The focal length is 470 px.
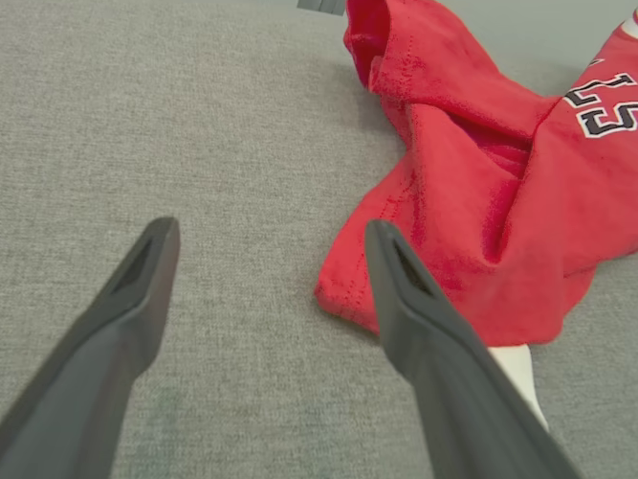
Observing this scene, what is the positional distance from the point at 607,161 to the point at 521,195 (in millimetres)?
87

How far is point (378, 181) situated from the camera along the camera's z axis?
0.243m

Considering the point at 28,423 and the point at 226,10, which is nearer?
the point at 28,423

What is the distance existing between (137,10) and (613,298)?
0.325 metres

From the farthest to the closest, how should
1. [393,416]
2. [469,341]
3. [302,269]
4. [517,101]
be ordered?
[517,101]
[302,269]
[393,416]
[469,341]

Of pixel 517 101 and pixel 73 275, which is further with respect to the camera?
pixel 517 101

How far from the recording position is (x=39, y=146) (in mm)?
191

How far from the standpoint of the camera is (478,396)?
7.3 centimetres

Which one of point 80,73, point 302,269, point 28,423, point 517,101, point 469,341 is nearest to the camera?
point 28,423

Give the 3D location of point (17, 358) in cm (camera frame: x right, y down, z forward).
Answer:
(-9.6, 3.8, 13.9)

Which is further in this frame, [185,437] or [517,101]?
[517,101]

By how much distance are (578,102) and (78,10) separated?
0.323 m

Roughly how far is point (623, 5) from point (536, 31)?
0.137 meters

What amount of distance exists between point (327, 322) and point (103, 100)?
0.511ft

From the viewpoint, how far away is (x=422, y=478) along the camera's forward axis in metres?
0.164

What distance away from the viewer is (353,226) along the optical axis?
202 mm

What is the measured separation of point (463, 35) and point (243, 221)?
0.175 m

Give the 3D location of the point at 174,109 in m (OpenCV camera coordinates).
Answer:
(-0.074, -0.067, 0.232)

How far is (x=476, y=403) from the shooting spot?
72 mm

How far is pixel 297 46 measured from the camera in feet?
1.051

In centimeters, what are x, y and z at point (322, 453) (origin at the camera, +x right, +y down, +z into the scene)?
(0.1, 6.9, 15.7)

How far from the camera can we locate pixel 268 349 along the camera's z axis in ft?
0.558

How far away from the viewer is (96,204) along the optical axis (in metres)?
0.181
